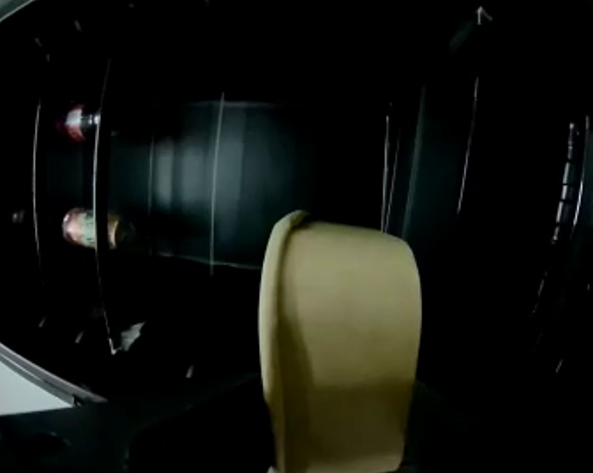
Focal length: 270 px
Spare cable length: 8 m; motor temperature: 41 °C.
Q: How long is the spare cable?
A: 8 m
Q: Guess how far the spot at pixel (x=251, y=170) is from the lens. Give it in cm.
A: 45
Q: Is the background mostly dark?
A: Yes, mostly black.
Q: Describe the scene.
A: A pale yellowish-tan, rounded piece, likely part of the gripper, sticks up from the bottom of the view. Behind it is a dark, mostly black interior with thin shiny edges that looks like an open fridge. A couple of small colorful containers sit on the left side.
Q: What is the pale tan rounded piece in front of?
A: The dark, fridge-like interior.
